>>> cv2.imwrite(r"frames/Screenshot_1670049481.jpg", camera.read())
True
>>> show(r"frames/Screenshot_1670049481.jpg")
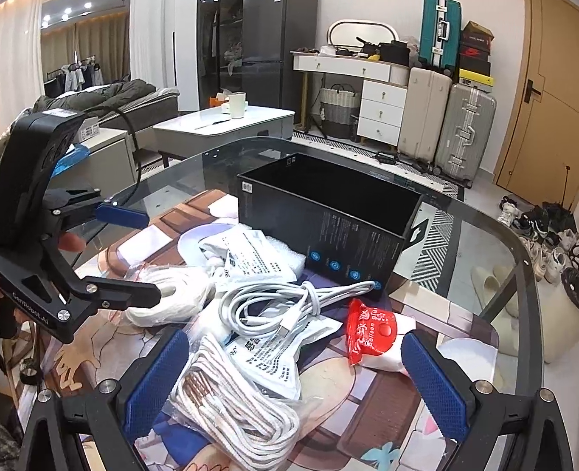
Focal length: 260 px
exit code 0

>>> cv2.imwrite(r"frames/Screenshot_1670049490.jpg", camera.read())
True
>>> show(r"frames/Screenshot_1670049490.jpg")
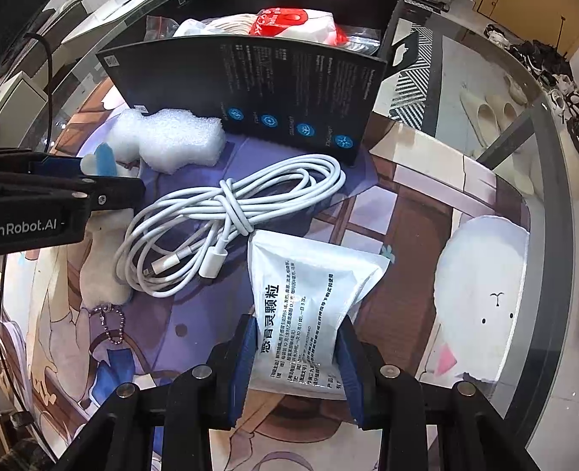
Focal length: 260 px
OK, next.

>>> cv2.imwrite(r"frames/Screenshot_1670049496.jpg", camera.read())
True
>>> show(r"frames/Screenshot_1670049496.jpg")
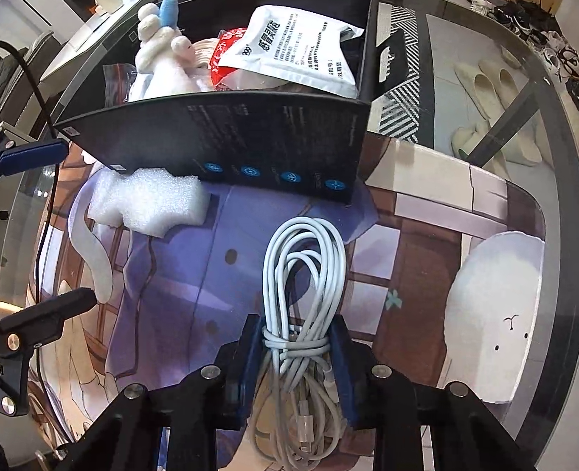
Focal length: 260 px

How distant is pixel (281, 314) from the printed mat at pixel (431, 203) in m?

around 0.102 m

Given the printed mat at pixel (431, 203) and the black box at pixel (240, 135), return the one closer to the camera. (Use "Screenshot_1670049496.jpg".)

the black box

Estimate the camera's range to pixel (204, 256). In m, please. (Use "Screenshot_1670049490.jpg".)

around 0.123 m

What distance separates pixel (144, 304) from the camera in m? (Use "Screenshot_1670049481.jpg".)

around 0.147 m

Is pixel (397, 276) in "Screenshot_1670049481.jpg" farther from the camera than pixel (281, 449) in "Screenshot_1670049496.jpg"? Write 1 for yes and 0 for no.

1

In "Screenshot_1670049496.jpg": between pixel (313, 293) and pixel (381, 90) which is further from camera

pixel (313, 293)

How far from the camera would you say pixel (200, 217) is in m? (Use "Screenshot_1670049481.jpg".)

around 0.337 m

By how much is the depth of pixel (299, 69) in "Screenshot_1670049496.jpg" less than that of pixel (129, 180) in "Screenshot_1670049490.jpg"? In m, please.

0.025 m

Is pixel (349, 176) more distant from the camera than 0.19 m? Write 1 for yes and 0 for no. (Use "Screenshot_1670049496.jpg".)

0

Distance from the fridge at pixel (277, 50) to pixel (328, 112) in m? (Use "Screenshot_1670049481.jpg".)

around 0.738 m

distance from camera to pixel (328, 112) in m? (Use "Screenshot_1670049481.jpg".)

around 2.068 m

